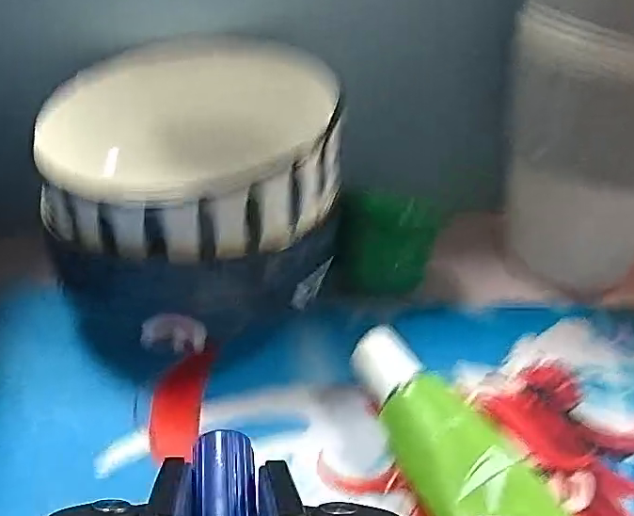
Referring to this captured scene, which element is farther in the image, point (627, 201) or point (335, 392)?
point (627, 201)

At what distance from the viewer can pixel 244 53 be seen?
27.0 centimetres

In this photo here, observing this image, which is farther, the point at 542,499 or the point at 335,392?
the point at 335,392

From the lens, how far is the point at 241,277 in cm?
21.8

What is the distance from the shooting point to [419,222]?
10.42 inches

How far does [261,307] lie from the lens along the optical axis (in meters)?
0.230

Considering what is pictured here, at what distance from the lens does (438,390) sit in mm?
209

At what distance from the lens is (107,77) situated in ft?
0.846

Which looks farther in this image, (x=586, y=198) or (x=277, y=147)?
(x=586, y=198)

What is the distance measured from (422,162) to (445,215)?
1.24 inches

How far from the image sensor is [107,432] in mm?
214

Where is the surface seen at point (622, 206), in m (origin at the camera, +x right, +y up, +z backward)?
(0.124, 0.022, -0.266)

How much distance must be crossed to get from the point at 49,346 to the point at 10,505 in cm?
7.4

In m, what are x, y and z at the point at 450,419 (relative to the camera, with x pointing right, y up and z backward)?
(0.040, -0.047, -0.202)

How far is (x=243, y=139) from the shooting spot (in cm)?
21.9

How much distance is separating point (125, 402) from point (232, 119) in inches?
3.99

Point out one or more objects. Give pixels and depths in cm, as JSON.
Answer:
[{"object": "blue-capped marker", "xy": [226, 513], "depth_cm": 10.7}, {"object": "green tube", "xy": [470, 457], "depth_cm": 19.3}, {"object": "grey lidded cup", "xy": [602, 108], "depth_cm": 24.6}]
